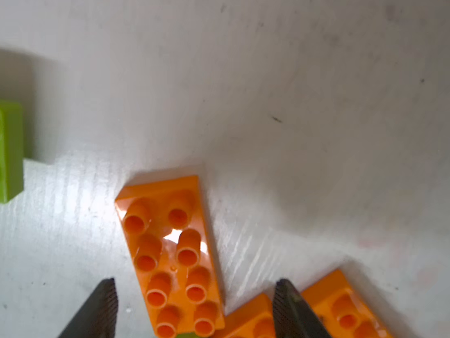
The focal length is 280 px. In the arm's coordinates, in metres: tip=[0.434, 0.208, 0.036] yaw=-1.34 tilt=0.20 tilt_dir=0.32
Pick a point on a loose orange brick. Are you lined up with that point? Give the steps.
Loose orange brick: pixel (170, 254)
Going straight down, the gripper lands at: (193, 271)
Gap right in the picture ≈ -0.010 m
Gap up in the picture ≈ 0.005 m
Picture right, in the arm's axes = (cos(yaw), sin(yaw)) = (cos(-1.34), sin(-1.34)) = (0.229, -0.973)
Picture up, in the arm's axes = (-sin(yaw), cos(yaw)) = (0.973, 0.229)
Move = gap right × picture right + gap up × picture up = -0.010 × (0.229, -0.973) + 0.005 × (0.973, 0.229) = (0.003, 0.011) m
Target = tip + move = (0.434, 0.208) + (0.003, 0.011) = (0.437, 0.219) m
Length of the move = √(0.003² + 0.011²) = 0.011 m
Lined up (within 0.02 m)? 0.011 < 0.02, so yes
